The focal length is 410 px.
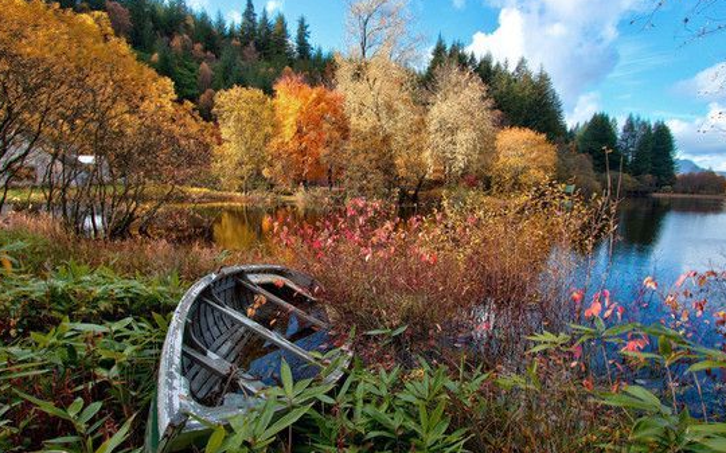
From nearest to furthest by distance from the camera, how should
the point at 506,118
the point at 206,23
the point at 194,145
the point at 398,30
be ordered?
the point at 194,145 < the point at 398,30 < the point at 506,118 < the point at 206,23

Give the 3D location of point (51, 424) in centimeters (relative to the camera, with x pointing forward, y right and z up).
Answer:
(188, -142, -90)

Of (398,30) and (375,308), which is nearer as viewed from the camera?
(375,308)

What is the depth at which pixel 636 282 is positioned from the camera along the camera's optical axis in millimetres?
8371

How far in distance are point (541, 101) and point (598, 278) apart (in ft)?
160

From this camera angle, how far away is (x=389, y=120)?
74.0ft

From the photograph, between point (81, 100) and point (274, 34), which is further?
point (274, 34)

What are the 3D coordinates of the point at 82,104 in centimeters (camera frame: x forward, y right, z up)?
(976, -655, 286)

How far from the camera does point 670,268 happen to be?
1088 cm

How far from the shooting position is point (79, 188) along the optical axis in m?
11.0

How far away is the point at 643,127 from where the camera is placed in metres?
64.4

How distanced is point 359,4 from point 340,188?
392 inches

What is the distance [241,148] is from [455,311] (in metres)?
25.9

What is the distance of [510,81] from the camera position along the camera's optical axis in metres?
51.3

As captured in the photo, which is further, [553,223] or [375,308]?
[553,223]

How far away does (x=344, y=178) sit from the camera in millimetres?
23576

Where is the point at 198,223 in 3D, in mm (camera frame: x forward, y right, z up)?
(16477, -6543, 102)

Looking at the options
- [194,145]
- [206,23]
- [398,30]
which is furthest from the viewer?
[206,23]

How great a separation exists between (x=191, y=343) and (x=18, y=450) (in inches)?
50.8

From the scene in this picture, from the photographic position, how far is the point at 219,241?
1355 centimetres

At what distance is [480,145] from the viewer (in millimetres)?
23122

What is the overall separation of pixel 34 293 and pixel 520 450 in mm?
3040

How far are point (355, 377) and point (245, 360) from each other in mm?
2460
